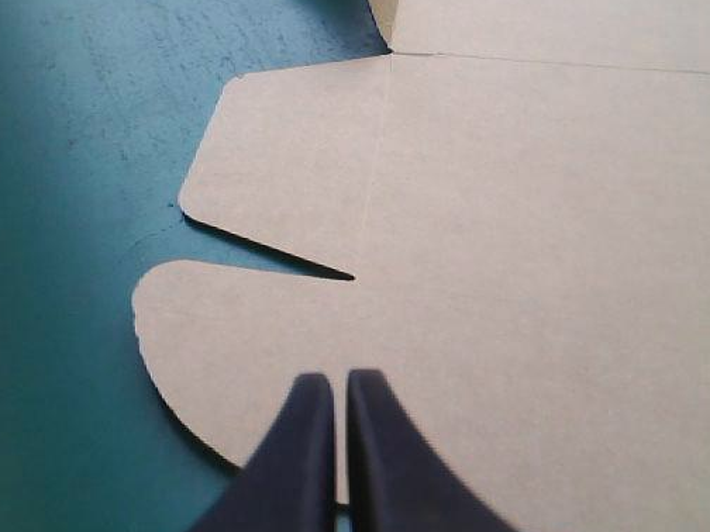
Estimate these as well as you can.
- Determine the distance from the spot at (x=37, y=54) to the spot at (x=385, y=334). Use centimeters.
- ~27.3 centimetres
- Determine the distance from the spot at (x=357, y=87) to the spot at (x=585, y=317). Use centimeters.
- ~18.1 centimetres
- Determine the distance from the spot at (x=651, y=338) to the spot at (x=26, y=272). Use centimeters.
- ~26.9 centimetres
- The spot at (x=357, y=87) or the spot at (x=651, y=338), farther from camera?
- The spot at (x=357, y=87)
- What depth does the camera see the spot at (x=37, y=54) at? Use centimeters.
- ~40.0 centimetres
